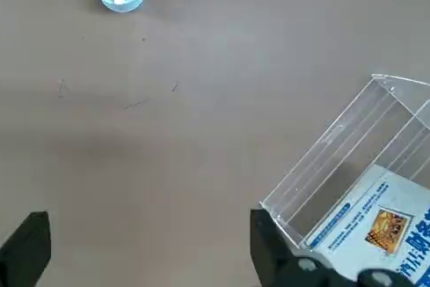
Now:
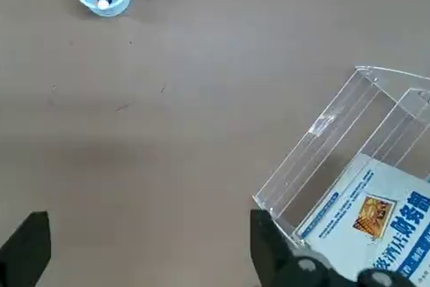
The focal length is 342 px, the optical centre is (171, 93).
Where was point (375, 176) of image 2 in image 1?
[389, 189]
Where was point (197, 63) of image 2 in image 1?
[210, 64]
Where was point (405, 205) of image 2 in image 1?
[422, 221]
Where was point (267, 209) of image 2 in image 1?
[273, 215]
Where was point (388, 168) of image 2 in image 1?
[403, 181]
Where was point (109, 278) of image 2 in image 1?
[110, 278]
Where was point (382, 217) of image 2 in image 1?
[396, 231]
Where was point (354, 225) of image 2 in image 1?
[367, 238]
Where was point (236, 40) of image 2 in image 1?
[251, 42]
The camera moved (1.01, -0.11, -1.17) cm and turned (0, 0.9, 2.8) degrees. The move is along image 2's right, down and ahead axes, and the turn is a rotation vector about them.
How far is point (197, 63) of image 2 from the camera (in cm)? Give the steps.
Match in image 1: (210, 64)
Lens distortion: small
Corrected for the turn = (210, 64) rotated by (0, -0.9, -2.8) degrees = (203, 62)
Shift in x = 203 - 197 = 6 px, too small to triangulate
Depth by eye ≈ 61.5 cm
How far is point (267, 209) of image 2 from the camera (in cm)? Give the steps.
Match in image 1: (273, 215)
Lens distortion: small
Corrected for the turn = (273, 215) rotated by (0, -0.9, -2.8) degrees = (273, 209)
Shift in x = 273 - 267 = 6 px, too small to triangulate
Depth by eye ≈ 63.8 cm
